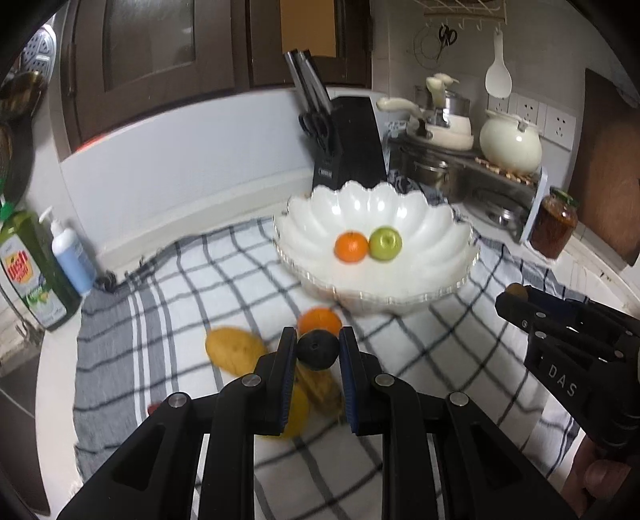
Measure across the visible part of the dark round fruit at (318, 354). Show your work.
Physical span ≈ 2.2 cm
Opposite edges: (318, 329), (318, 371)
Span in the image = 371 - 329 = 42 px
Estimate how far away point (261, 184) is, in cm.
50.1
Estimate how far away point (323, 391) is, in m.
0.198
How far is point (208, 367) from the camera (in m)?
0.240
